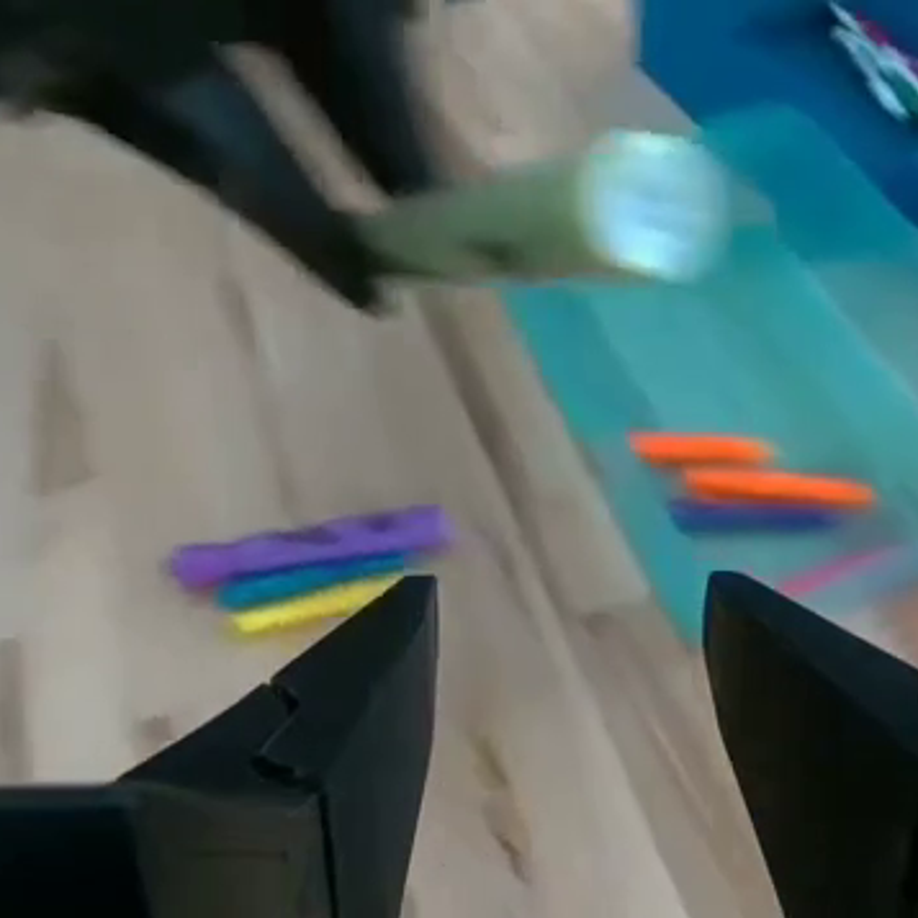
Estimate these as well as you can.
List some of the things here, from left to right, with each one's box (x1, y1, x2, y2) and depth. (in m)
purple marker: [170, 507, 453, 589]; 0.369 m
blue marker: [216, 553, 411, 609]; 0.359 m
orange marker: [630, 432, 774, 465]; 0.396 m
purple marker: [671, 499, 841, 532]; 0.380 m
orange marker: [684, 468, 874, 507]; 0.384 m

